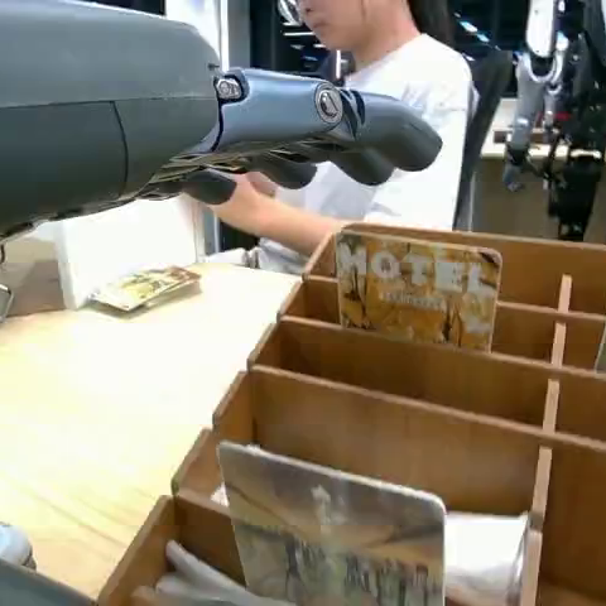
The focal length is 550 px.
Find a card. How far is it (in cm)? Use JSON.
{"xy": [418, 284], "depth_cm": 17.7}
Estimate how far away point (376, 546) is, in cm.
11.8
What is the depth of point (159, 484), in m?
0.29
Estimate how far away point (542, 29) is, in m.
1.78
